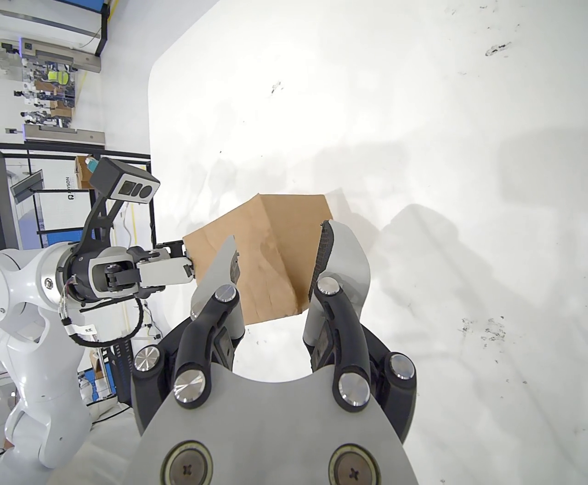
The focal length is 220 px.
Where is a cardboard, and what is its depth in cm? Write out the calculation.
Pixel: (276, 231)
Edge pixels: (248, 200), (286, 316)
Apparent size = √((286 - 248)² + (316 - 200)²) = 122 px
True size ≈ 7.1 cm
Distance from the camera = focal length × true size / apparent size = 220 × 7.1 / 122 = 12.8 cm
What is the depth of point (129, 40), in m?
2.150
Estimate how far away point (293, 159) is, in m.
0.220
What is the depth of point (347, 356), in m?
0.063
